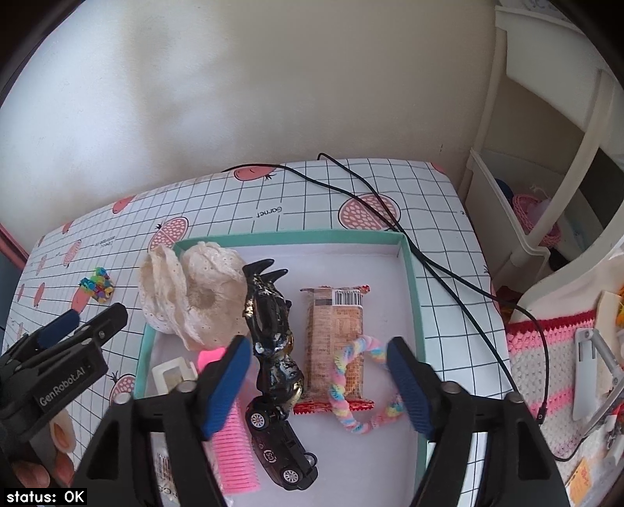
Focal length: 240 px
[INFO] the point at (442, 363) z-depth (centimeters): 17
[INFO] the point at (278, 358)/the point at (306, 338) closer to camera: point at (278, 358)
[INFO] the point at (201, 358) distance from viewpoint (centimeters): 15
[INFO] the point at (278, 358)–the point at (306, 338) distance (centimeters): 3
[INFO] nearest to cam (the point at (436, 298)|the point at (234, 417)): point at (234, 417)
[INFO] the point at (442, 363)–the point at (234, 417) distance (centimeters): 16
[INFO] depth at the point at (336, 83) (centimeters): 27
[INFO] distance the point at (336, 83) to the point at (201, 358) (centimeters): 37
